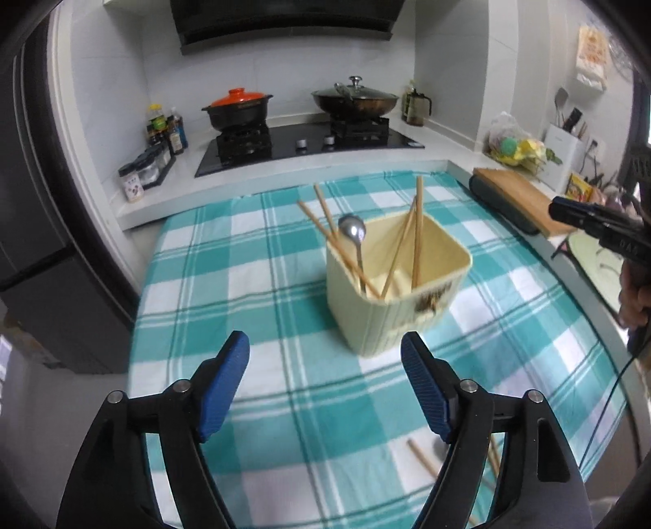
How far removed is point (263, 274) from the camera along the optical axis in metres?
0.425

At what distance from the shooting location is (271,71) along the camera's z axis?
80.2cm

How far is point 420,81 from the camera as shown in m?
0.898

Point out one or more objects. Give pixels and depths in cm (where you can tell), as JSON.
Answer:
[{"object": "spoon", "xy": [353, 234], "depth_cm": 30.6}, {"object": "cream box", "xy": [397, 285]}, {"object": "checked tabletop", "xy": [252, 285], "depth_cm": 40.7}]

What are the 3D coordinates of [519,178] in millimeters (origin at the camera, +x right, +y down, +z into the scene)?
(628, -292, 581)

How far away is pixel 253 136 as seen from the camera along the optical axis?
726 millimetres

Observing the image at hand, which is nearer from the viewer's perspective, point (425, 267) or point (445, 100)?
point (425, 267)

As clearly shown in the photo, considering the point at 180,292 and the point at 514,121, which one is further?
the point at 514,121

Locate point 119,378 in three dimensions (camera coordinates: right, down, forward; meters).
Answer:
(-1.071, 0.573, 0.899)

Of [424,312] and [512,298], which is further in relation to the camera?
[512,298]

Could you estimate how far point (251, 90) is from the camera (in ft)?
2.763

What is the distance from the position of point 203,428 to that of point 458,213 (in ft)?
2.116

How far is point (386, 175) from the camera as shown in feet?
2.193

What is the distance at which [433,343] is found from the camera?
324mm

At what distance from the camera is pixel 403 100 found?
1010 millimetres

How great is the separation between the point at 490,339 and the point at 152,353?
1.726ft

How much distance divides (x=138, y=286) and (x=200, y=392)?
2.460 feet

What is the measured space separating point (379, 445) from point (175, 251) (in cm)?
51.5
